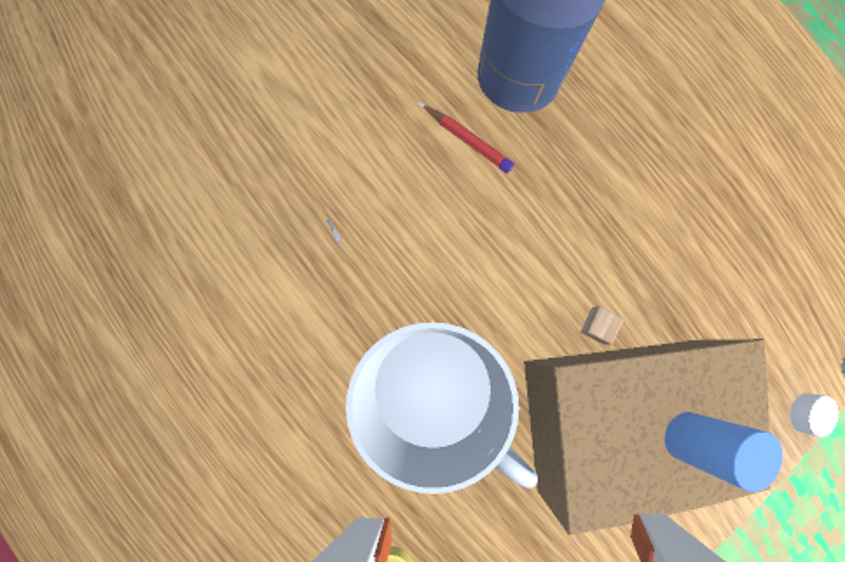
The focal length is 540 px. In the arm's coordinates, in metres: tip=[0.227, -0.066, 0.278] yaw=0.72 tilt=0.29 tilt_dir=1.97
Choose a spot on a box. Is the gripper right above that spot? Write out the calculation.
Box: pixel (627, 423)
Where the gripper would land: (458, 404)
Gap right in the picture ~ 0.090 m
Gap up in the picture ~ -0.002 m
Picture right, in the arm's axes = (cos(yaw), sin(yaw)) = (cos(0.72), sin(0.72)) = (0.752, 0.659)
Picture up, in the arm's axes = (-sin(yaw), cos(yaw)) = (-0.659, 0.752)
Move = gap right * picture right + gap up * picture up = 0.090 * (0.752, 0.659) + (-0.002) * (-0.659, 0.752) = (0.069, 0.058) m
Target = tip + move = (0.227, -0.066) + (0.069, 0.058) = (0.296, -0.008) m
Length of the move = sqrt(0.069**2 + 0.058**2) = 0.090 m
Lined up (within 0.02 m)? 0.090 >= 0.02, so no
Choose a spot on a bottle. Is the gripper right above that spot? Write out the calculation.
Bottle: pixel (543, 6)
Where the gripper would land: (458, 404)
Gap right in the picture ~ 0.037 m
Gap up in the picture ~ 0.221 m
Picture right, in the arm's axes = (cos(yaw), sin(yaw)) = (cos(0.72), sin(0.72)) = (0.752, 0.659)
Picture up, in the arm's axes = (-sin(yaw), cos(yaw)) = (-0.659, 0.752)
Move = gap right * picture right + gap up * picture up = 0.037 * (0.752, 0.659) + 0.221 * (-0.659, 0.752) = (-0.118, 0.191) m
Target = tip + move = (0.227, -0.066) + (-0.118, 0.191) = (0.109, 0.125) m
Length of the move = sqrt((-0.118)**2 + 0.191**2) = 0.225 m
Lined up (within 0.02 m)? 0.225 >= 0.02, so no
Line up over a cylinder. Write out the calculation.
Cylinder: pixel (725, 449)
Where the gripper would land: (458, 404)
Gap right in the picture ~ 0.114 m
Gap up in the picture ~ -0.006 m
Picture right, in the arm's axes = (cos(yaw), sin(yaw)) = (cos(0.72), sin(0.72)) = (0.752, 0.659)
Picture up, in the arm's axes = (-sin(yaw), cos(yaw)) = (-0.659, 0.752)
Move = gap right * picture right + gap up * picture up = 0.114 * (0.752, 0.659) + (-0.006) * (-0.659, 0.752) = (0.090, 0.071) m
Target = tip + move = (0.227, -0.066) + (0.090, 0.071) = (0.317, 0.005) m
Length of the move = sqrt(0.090**2 + 0.071**2) = 0.115 m
Already lined up (within 0.02 m)? 0.115 >= 0.02, so no
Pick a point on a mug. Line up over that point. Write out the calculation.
Mug: pixel (435, 411)
Where the gripper would land: (458, 404)
Gap right in the picture ~ -0.016 m
Gap up in the picture ~ -0.005 m
Picture right, in the arm's axes = (cos(yaw), sin(yaw)) = (cos(0.72), sin(0.72)) = (0.752, 0.659)
Picture up, in the arm's axes = (-sin(yaw), cos(yaw)) = (-0.659, 0.752)
Move = gap right * picture right + gap up * picture up = -0.016 * (0.752, 0.659) + (-0.005) * (-0.659, 0.752) = (-0.009, -0.014) m
Target = tip + move = (0.227, -0.066) + (-0.009, -0.014) = (0.218, -0.080) m
Length of the move = sqrt((-0.009)**2 + (-0.014)**2) = 0.017 m
Already lined up (within 0.02 m)? 0.017 < 0.02, so yes
